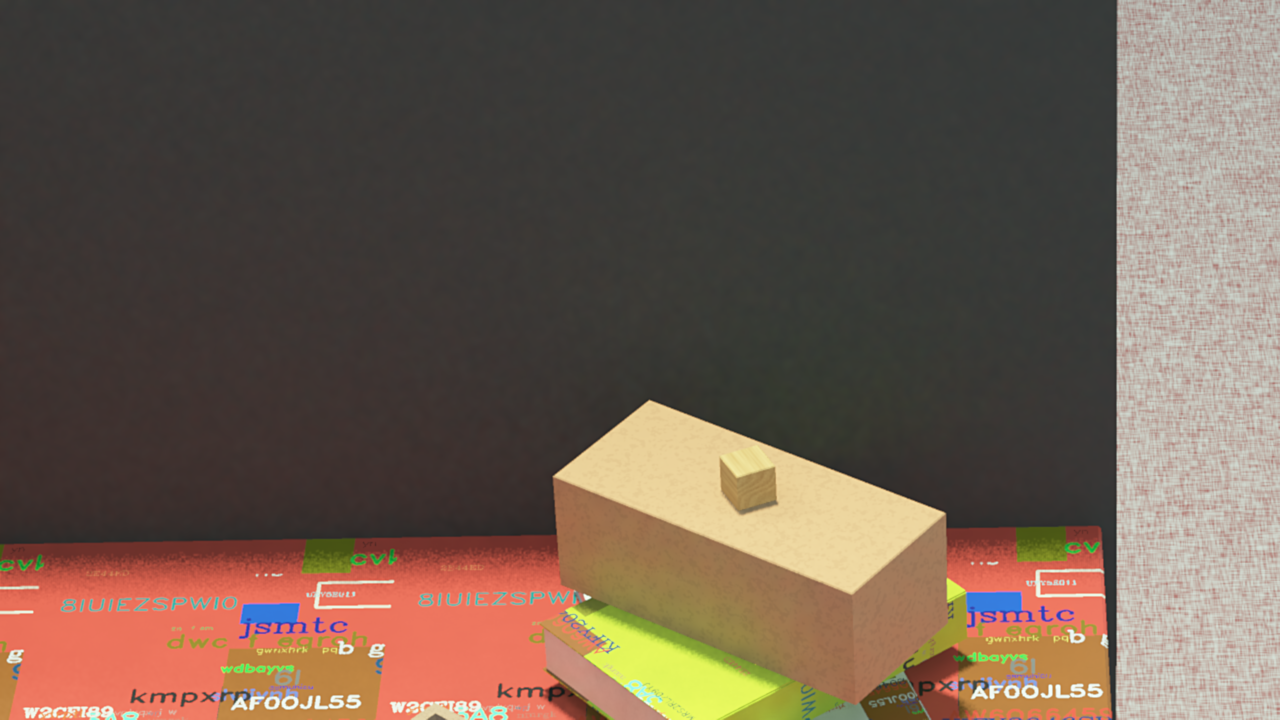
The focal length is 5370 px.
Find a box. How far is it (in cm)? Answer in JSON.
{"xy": [757, 570], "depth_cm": 318.0}
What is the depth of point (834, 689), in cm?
318.9
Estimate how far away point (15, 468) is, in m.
3.417
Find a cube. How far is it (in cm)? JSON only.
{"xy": [748, 477], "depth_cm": 320.3}
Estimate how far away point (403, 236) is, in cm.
330.8
